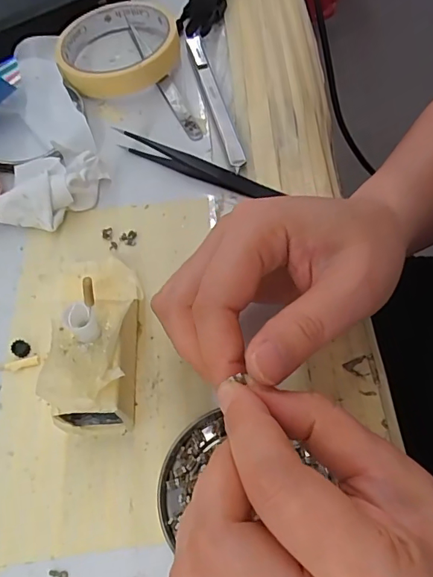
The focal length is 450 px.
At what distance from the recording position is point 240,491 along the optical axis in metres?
0.12

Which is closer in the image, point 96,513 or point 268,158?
point 96,513

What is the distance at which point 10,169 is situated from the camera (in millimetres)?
310

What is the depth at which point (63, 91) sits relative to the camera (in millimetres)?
338

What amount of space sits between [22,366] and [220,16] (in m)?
0.30

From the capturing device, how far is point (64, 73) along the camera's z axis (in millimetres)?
339

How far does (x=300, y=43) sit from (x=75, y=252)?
0.23m

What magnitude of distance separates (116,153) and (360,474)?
256 mm

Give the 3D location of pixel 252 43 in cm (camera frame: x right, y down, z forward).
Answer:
(2.6, -17.4, 34.9)

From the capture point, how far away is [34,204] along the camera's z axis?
0.898 ft

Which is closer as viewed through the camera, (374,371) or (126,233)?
(374,371)

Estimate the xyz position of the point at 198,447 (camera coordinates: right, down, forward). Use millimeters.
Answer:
(-9, 77, 209)

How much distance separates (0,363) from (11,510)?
76 millimetres

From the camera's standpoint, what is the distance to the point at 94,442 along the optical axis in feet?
0.71

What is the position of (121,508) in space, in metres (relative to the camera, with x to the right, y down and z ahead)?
(-0.044, 0.103, 0.201)

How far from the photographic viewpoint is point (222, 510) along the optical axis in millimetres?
119

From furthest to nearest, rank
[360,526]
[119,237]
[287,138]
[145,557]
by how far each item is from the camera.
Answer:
1. [287,138]
2. [119,237]
3. [145,557]
4. [360,526]

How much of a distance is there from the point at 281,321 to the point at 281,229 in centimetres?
3.7

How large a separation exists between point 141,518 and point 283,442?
11.1cm

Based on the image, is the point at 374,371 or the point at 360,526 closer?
the point at 360,526

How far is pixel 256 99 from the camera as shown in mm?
322

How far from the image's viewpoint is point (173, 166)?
0.30 meters

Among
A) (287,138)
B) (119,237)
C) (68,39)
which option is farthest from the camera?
(68,39)
